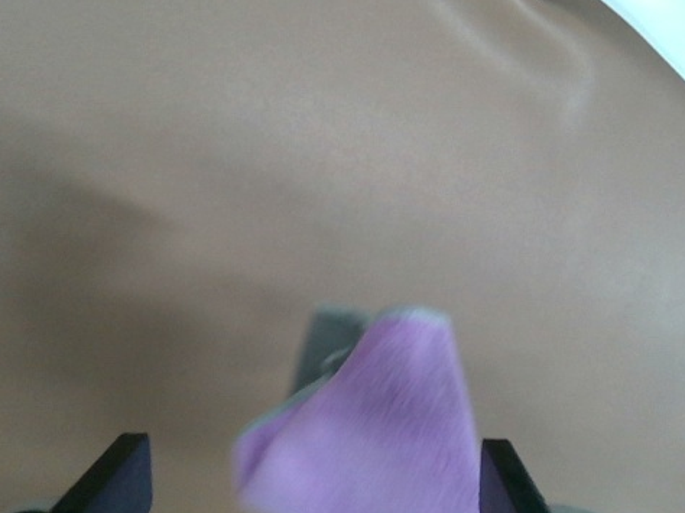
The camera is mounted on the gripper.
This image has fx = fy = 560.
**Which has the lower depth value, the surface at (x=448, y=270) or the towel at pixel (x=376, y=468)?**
That's the towel at pixel (x=376, y=468).

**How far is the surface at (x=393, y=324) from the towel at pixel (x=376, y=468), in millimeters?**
Around 56 millimeters.

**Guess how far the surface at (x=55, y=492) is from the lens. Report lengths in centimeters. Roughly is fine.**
Estimated at 49 centimeters.

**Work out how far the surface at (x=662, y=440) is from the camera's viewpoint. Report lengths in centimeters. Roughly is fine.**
Around 97 centimeters.

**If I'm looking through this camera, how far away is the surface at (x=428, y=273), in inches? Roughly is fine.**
The camera is 24 inches from the surface at (x=428, y=273).

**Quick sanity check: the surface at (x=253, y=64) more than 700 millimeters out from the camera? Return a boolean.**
False

